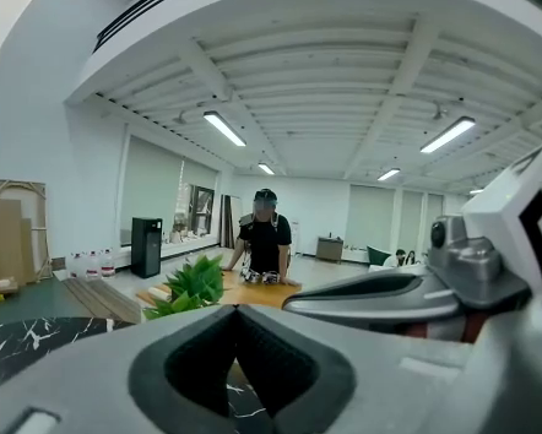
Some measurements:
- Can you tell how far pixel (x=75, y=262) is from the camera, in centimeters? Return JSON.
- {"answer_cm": 172}
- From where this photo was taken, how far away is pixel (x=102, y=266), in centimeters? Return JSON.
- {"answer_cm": 212}
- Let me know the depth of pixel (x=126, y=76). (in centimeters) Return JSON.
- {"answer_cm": 155}
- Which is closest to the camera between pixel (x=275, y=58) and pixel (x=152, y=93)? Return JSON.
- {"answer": "pixel (x=275, y=58)"}
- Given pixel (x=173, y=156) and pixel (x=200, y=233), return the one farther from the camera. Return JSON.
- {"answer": "pixel (x=200, y=233)"}
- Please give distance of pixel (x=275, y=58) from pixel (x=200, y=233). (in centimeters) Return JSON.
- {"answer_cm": 493}
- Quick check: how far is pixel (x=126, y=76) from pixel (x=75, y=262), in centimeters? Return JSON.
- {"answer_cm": 270}
